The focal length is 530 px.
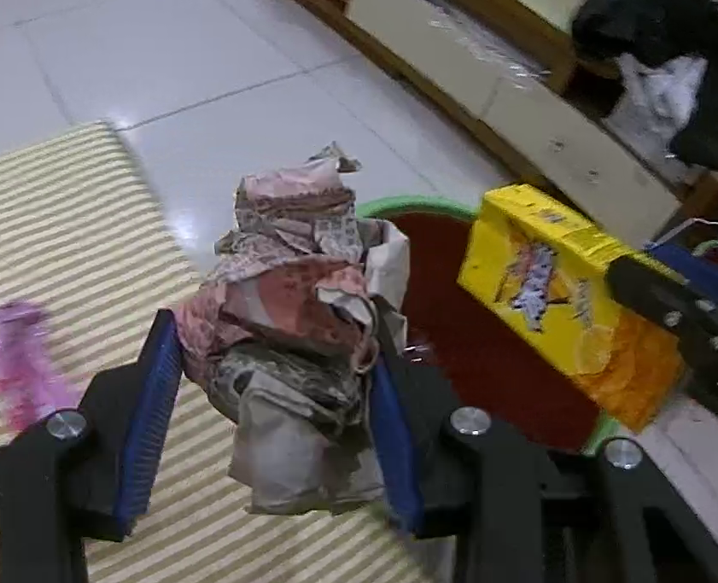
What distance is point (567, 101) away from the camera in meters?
0.975

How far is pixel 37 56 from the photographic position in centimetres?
104.1

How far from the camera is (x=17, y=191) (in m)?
0.333

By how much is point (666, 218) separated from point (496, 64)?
1.619ft

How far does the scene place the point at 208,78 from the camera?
1.141 metres

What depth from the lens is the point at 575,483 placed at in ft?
0.249

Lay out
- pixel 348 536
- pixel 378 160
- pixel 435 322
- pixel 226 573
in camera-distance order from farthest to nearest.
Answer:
pixel 378 160
pixel 435 322
pixel 348 536
pixel 226 573

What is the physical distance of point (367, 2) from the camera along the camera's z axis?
3.915 ft

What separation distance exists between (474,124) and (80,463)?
1.219 meters

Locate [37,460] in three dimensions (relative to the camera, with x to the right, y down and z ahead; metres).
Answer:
(-0.044, 0.027, 0.063)

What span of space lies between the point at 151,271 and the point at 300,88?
98.7 centimetres

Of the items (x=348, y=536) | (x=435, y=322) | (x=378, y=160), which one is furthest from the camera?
(x=378, y=160)

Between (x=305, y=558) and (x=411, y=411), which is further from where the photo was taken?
(x=305, y=558)

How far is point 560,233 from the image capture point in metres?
0.218

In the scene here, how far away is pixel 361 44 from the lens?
1331 mm

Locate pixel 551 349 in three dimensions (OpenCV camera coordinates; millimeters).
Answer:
(87, 28, 225)

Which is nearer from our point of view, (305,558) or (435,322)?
(305,558)

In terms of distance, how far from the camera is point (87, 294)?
0.313 metres

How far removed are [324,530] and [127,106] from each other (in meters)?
1.046

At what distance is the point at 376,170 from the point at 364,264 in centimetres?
100.9

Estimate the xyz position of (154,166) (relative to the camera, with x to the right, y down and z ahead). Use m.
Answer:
(-0.403, -0.240, 0.958)

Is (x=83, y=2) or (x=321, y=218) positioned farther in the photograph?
(x=83, y=2)

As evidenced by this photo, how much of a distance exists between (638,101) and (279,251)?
3.294 feet
